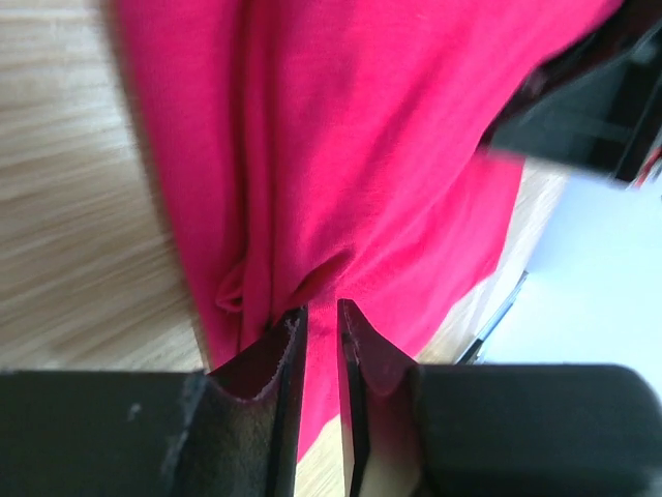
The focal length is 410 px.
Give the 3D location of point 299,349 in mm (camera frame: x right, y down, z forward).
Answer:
(-9, 26, 109)

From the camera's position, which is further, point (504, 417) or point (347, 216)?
point (347, 216)

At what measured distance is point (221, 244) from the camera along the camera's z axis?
11.2cm

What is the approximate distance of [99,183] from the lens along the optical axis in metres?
0.08

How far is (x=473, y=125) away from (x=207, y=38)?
0.13 m

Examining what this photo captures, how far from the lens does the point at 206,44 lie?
84mm

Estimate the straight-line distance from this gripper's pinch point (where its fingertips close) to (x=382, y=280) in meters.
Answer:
0.04

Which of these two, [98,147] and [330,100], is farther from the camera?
[330,100]

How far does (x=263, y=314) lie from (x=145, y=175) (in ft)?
0.18

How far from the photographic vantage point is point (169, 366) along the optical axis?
0.395 feet

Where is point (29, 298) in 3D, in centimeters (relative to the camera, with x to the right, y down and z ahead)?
(-6.0, 0.9, 7.9)

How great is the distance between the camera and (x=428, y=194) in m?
0.18

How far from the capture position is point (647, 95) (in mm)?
197

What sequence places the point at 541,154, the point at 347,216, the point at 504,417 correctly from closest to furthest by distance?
the point at 504,417 < the point at 347,216 < the point at 541,154

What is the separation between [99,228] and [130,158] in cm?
1.6

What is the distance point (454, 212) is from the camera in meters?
0.21

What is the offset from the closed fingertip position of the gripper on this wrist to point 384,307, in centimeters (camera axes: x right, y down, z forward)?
(2.8, 0.9, 4.6)

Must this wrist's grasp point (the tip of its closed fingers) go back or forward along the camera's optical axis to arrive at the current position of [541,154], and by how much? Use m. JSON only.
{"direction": "forward", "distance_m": 0.055}

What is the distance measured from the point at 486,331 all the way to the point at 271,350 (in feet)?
2.25

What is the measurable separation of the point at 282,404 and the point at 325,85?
0.269 feet

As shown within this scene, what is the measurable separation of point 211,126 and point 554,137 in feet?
0.59

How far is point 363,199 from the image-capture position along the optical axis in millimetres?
144

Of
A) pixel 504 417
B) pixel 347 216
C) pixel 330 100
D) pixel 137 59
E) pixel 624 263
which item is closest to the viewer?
pixel 504 417

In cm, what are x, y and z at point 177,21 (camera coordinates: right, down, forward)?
(-2.9, -4.4, 7.6)

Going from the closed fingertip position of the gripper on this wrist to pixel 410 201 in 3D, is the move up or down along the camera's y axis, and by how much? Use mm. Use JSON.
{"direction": "up", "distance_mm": 39}

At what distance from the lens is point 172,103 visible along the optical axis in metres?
0.08

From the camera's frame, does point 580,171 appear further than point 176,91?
Yes
